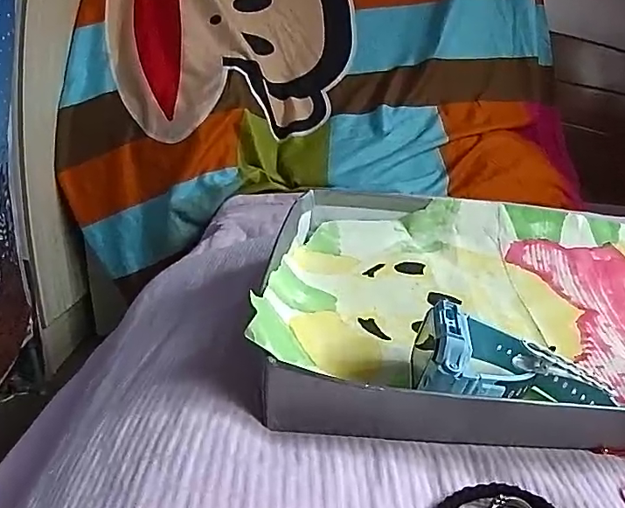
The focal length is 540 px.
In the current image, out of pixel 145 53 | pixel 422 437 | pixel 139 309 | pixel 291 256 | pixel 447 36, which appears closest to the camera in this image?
pixel 422 437

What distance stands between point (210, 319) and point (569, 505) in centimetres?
24.2

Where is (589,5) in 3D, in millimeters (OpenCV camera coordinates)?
(817, -880, 1468)

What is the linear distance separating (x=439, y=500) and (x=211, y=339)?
161mm

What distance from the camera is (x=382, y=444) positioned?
0.696 ft

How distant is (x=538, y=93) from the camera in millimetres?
1401

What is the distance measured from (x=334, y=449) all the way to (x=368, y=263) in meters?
0.194

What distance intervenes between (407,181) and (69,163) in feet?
2.667

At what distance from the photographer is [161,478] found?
0.176 meters

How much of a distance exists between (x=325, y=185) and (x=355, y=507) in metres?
1.067

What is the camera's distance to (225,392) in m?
0.236

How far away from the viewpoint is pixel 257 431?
211mm

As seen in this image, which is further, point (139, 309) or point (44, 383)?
point (44, 383)

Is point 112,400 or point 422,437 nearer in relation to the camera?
point 422,437

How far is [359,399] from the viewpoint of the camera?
210 millimetres

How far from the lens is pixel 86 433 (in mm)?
220

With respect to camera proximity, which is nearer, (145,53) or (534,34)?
(145,53)

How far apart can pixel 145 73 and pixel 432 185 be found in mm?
735

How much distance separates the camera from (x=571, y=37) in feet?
4.838

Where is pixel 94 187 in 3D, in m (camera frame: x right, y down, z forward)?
(-0.528, -0.189, 1.240)

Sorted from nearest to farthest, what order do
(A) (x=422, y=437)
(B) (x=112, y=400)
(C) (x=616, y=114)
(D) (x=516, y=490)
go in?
(D) (x=516, y=490) < (A) (x=422, y=437) < (B) (x=112, y=400) < (C) (x=616, y=114)

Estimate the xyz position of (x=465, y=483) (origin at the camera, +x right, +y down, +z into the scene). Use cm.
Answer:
(6.1, 9.1, 19.6)

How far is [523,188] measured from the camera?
1197mm
